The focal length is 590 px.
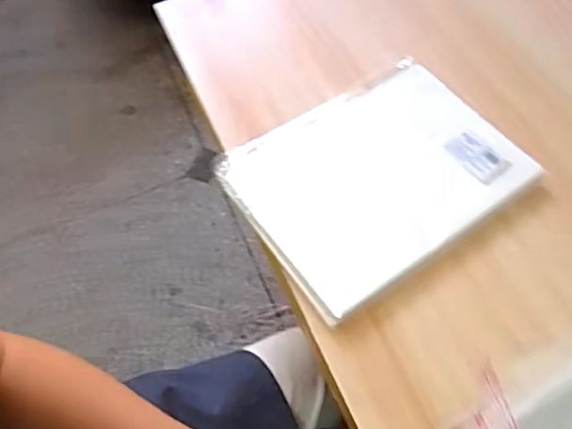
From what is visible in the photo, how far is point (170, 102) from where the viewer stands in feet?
5.725

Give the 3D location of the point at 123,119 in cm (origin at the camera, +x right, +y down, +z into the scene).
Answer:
(-46.9, -27.6, 171.7)

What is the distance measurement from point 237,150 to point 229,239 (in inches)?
34.97

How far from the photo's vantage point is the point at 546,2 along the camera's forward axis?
69.3cm

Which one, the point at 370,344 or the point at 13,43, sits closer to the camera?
the point at 370,344

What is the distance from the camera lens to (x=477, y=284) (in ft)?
1.790

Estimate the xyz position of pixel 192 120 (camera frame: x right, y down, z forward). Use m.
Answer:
(-0.267, -0.267, 1.692)

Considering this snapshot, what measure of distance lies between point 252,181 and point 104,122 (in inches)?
48.60

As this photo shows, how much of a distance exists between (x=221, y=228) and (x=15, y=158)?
64.2 cm

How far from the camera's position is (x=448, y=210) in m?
0.578

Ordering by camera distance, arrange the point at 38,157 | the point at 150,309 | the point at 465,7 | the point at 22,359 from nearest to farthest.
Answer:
the point at 22,359
the point at 465,7
the point at 150,309
the point at 38,157

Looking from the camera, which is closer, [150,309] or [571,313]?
[571,313]

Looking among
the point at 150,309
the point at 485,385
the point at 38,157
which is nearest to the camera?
the point at 485,385

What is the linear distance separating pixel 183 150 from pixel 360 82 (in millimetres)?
1037

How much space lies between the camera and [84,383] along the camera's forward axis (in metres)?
0.424

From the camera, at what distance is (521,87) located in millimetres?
650

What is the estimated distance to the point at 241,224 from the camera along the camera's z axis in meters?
1.516

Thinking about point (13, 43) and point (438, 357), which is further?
point (13, 43)

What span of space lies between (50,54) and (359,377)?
1.665 metres

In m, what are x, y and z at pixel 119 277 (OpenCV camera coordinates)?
(-0.413, 0.155, 1.476)

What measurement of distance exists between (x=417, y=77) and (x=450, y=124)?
75mm

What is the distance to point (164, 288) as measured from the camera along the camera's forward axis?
145.2 centimetres

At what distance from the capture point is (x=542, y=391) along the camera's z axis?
0.504 m
